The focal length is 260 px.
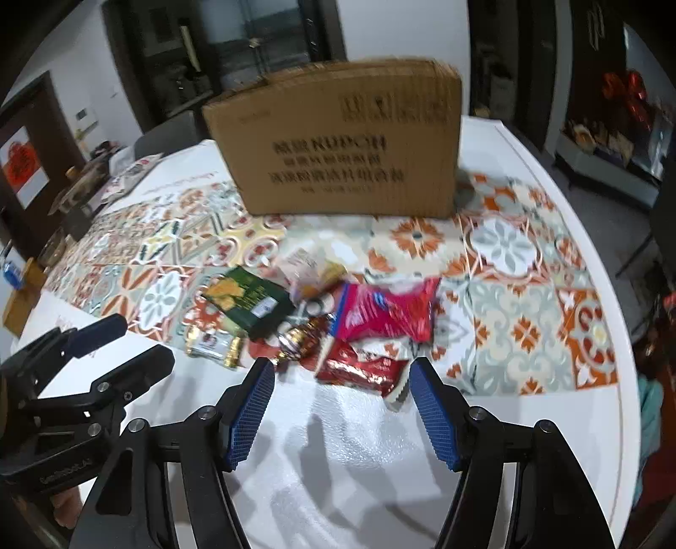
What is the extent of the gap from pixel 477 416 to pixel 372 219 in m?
0.23

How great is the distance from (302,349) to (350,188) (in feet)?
0.51

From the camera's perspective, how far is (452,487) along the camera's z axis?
0.384ft

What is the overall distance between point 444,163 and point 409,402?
0.620 ft

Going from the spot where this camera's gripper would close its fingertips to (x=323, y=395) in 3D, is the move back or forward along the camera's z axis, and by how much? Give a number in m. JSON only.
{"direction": "forward", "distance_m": 0.038}

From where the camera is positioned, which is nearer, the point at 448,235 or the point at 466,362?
the point at 466,362

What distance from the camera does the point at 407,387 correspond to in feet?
0.53

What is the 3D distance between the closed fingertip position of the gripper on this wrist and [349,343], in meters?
0.05

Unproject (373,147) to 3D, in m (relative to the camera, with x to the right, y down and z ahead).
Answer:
(0.026, -0.120, 0.193)

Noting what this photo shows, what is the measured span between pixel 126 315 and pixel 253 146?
0.25m

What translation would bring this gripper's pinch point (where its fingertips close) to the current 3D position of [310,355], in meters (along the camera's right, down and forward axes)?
(-0.024, 0.010, 0.056)

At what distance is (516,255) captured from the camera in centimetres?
21.0

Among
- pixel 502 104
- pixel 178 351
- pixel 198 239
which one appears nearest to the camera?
pixel 178 351

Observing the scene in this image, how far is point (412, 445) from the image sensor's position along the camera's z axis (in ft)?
0.46

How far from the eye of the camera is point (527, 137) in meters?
1.97

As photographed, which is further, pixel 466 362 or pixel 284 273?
pixel 284 273

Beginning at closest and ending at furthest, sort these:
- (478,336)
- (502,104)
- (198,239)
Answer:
(478,336), (198,239), (502,104)

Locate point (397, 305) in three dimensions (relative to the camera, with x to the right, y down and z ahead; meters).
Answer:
(0.035, 0.009, 0.165)

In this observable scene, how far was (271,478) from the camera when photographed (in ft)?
0.44

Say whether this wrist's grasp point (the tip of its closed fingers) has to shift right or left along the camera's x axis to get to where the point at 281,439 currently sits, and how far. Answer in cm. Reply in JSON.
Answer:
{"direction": "left", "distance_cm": 4.2}

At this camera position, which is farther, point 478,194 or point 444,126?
point 478,194

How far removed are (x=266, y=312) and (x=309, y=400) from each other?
0.07m

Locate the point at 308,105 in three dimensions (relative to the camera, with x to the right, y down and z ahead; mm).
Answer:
(-27, -149, 169)

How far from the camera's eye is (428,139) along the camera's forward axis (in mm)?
174

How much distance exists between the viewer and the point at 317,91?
0.16 m

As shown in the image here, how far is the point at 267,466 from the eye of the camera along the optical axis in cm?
14.1

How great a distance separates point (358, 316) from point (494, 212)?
0.20m
